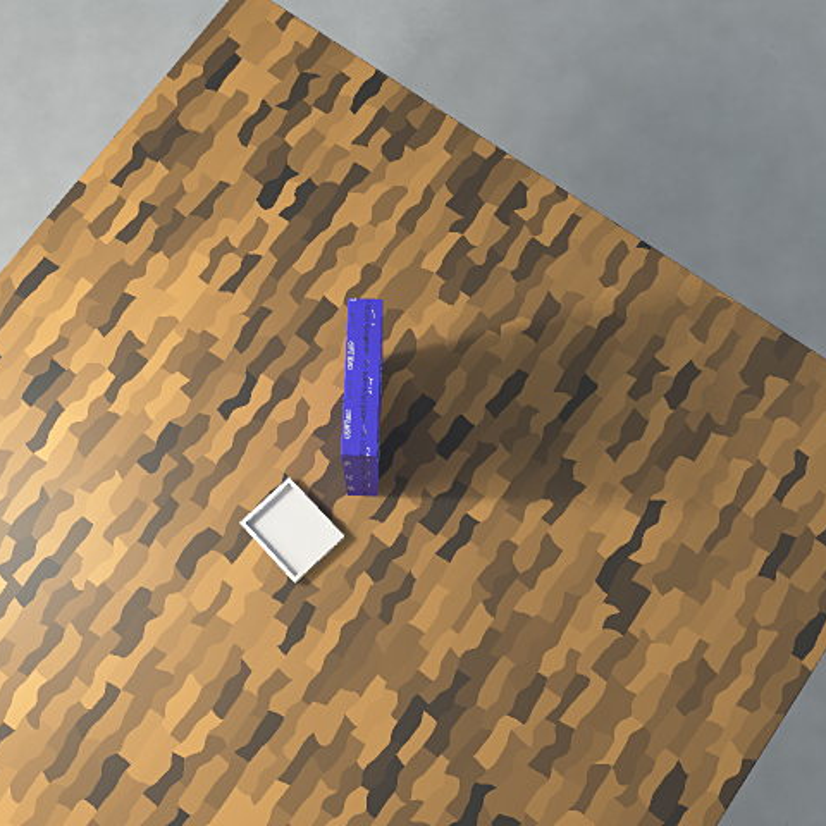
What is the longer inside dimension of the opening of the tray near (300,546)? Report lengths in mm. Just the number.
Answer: 71
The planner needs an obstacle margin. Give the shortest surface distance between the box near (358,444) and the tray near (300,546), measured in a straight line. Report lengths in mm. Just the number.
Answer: 30
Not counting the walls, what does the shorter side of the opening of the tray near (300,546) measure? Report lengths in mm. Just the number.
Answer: 57
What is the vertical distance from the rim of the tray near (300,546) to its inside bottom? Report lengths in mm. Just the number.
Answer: 9
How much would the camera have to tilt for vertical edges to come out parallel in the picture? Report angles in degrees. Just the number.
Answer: 76
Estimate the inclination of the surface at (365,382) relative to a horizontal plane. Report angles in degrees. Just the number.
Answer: 0
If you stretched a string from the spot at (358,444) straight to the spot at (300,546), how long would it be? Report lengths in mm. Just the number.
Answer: 214
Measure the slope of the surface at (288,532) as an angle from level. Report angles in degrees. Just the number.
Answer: 0
